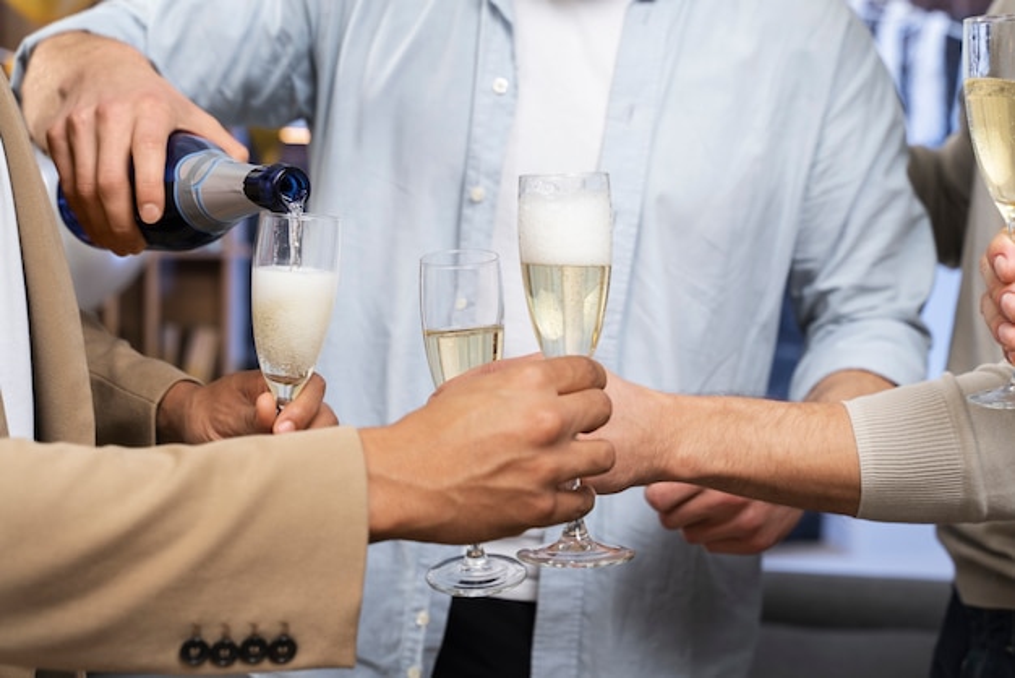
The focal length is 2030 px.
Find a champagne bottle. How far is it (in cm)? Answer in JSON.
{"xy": [206, 193], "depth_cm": 135.1}
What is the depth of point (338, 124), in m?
1.656
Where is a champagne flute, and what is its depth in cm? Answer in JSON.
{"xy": [566, 305], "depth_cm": 125.3}
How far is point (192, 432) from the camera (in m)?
1.397
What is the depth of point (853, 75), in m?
1.667
